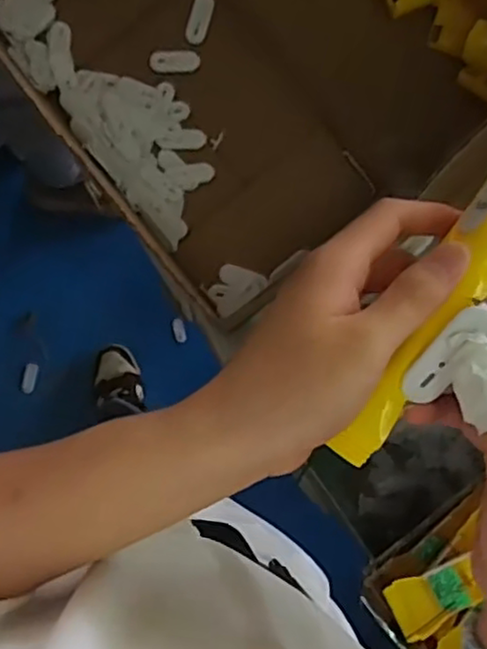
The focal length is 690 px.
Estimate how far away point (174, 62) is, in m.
0.682
